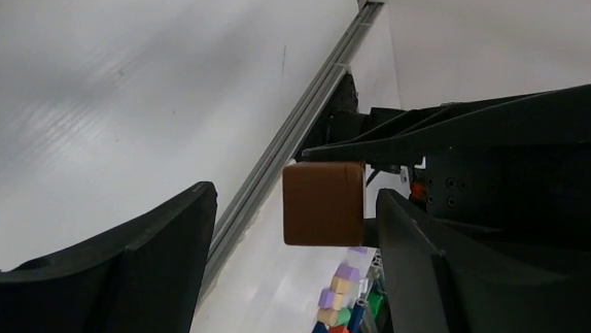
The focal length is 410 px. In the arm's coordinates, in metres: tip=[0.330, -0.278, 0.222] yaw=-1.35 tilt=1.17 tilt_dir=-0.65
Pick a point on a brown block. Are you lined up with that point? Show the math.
Brown block: pixel (322, 193)
Spot straight below the gripper: (8, 133)
Error right in the image ~ 0.006 m
Error up in the image ~ 0.000 m
Image right, in the arm's axes = (cos(yaw), sin(yaw)) = (cos(-1.35), sin(-1.35)) = (0.219, -0.976)
Image up, in the arm's axes = (-sin(yaw), cos(yaw)) = (0.976, 0.219)
Move = error right * image right + error up * image up = 0.006 * (0.219, -0.976) + 0.000 * (0.976, 0.219) = (0.001, -0.006) m
New position = tip + move = (0.330, -0.278) + (0.001, -0.006) = (0.331, -0.284) m
Distance to move = sqrt(0.001**2 + (-0.006)**2) = 0.006 m
Lined up (within 0.02 m)? 0.006 < 0.02, so yes
